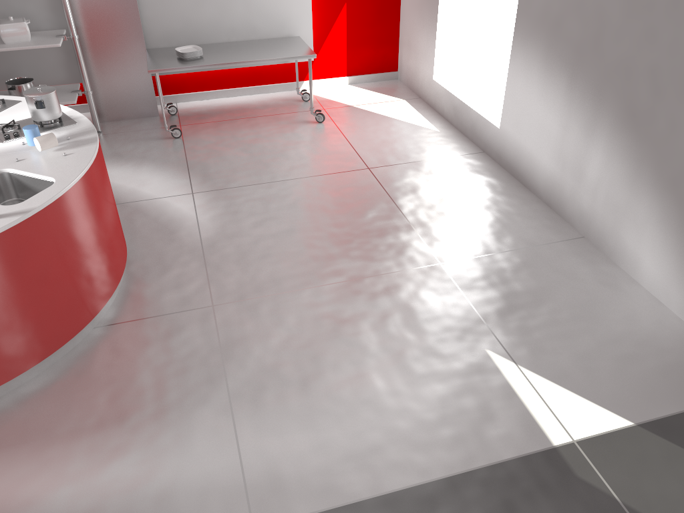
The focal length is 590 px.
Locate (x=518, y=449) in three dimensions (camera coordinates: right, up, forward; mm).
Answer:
(807, -886, 2714)

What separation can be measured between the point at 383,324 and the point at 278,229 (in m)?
1.27

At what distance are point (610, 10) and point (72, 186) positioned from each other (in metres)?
3.26

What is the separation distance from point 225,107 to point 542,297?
4146 millimetres

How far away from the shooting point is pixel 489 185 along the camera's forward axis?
4846mm

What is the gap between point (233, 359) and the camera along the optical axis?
3215mm

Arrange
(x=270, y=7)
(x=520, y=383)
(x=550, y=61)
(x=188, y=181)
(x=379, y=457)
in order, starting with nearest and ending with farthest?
(x=379, y=457) → (x=520, y=383) → (x=550, y=61) → (x=188, y=181) → (x=270, y=7)

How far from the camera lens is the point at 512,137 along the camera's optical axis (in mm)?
4877

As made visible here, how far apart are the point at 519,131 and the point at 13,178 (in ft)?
11.8

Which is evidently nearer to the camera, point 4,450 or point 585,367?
point 4,450

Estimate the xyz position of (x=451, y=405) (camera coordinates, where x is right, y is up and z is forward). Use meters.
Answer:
(0.54, -0.74, 2.94)

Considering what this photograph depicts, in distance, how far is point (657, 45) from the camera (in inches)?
129

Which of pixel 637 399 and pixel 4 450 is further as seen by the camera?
pixel 637 399

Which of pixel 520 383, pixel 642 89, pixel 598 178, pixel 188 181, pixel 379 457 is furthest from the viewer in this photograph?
pixel 188 181

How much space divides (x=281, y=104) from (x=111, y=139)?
1.81 m

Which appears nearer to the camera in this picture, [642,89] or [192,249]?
[642,89]

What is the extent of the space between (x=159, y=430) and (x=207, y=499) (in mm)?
473

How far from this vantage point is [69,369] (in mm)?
3167

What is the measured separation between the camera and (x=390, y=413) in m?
2.90

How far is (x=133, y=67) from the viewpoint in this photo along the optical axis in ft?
19.3

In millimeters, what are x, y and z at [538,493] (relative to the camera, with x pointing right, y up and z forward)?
(840, -1012, 2531)

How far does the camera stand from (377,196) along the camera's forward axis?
4.72m

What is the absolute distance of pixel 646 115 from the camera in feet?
11.3
